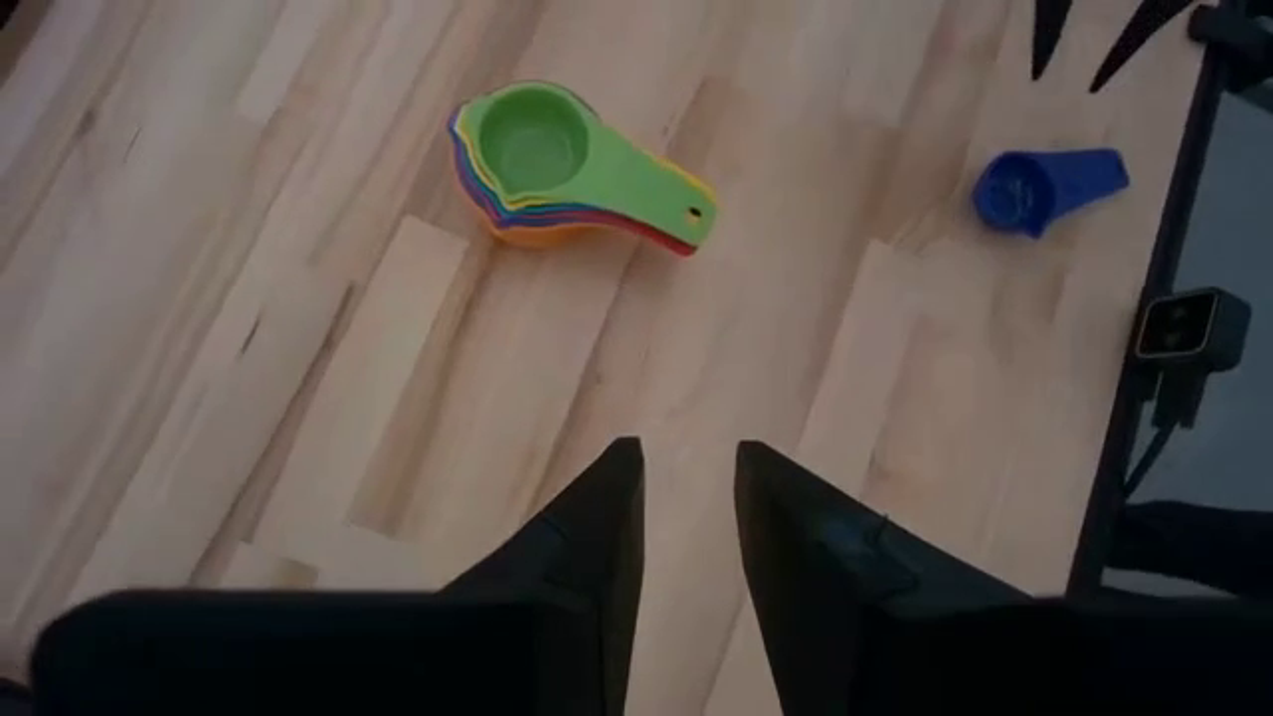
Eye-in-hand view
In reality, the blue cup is 1.9 in wide.
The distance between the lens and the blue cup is 16.6 in.
